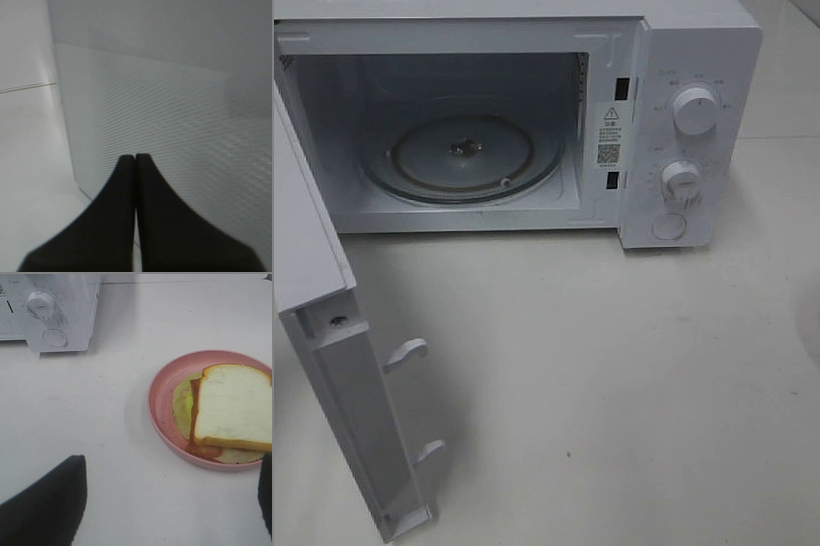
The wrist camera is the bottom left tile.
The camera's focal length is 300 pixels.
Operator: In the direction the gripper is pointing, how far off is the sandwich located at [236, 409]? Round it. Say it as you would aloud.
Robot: Twenty-five centimetres.
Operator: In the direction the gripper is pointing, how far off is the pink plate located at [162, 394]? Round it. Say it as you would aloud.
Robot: Thirty-two centimetres.
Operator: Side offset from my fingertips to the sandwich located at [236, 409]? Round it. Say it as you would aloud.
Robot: Nine centimetres to the right.
